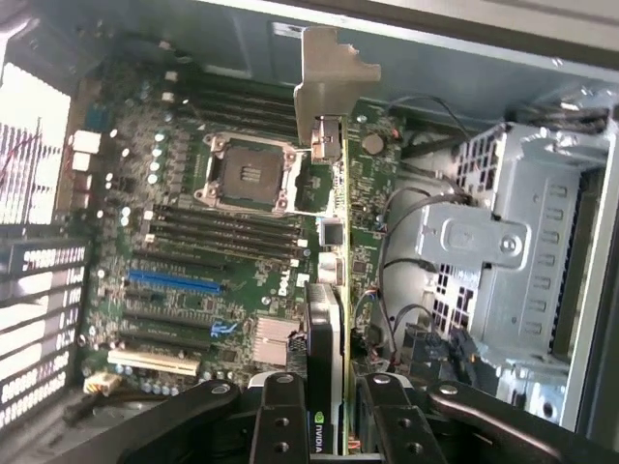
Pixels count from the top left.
- The CPU socket near (252, 171) — how wide is it in reality? Round it.
- 0.09 m.
- How much is the distance from the CPU socket near (252, 171) to the motherboard near (216, 215)? Round it.
- 0.06 m.
